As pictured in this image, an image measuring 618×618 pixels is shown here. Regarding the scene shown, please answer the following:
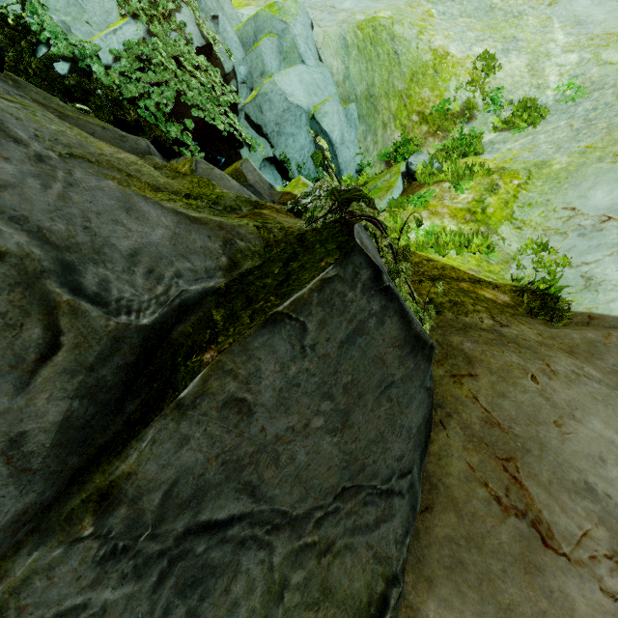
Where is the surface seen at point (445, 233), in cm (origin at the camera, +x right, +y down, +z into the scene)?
(312, -173, 705)

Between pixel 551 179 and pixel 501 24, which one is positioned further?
pixel 501 24

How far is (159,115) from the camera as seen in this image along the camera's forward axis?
23.7 feet

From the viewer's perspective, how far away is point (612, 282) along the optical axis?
16.8 feet

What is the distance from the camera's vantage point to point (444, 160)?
8453 mm

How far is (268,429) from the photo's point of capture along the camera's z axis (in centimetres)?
133

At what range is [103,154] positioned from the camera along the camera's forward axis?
135 inches

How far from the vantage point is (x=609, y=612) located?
2.29m

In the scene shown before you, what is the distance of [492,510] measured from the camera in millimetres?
2469

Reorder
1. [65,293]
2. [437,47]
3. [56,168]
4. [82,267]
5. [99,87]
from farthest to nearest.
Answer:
[437,47] → [99,87] → [56,168] → [82,267] → [65,293]

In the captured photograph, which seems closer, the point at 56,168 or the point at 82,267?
the point at 82,267

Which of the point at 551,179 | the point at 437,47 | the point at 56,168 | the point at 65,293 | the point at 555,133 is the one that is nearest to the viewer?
the point at 65,293

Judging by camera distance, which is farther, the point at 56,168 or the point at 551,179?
the point at 551,179

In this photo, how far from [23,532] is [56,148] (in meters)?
3.48

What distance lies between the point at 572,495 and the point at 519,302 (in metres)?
3.25

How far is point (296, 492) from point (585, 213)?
25.7 feet

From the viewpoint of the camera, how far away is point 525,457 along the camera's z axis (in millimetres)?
2631

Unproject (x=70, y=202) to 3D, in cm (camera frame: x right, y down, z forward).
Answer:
(-84, -38, 109)

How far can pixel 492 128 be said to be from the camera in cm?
951

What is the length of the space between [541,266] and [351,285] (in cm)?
610

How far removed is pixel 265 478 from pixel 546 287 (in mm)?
5514

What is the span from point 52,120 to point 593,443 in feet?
21.0

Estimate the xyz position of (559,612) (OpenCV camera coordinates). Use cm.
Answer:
(186, 226, 229)
